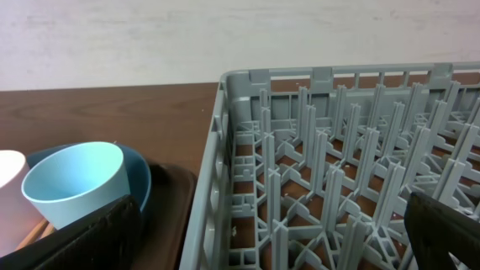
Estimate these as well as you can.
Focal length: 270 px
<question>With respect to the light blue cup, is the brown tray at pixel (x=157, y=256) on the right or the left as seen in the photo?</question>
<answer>Right</answer>
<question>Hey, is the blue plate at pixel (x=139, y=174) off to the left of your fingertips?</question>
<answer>Yes</answer>
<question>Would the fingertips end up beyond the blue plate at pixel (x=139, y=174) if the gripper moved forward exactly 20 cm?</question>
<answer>Yes</answer>
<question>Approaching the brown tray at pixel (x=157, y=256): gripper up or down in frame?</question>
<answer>Down</answer>
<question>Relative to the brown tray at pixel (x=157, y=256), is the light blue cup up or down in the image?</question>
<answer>Up</answer>
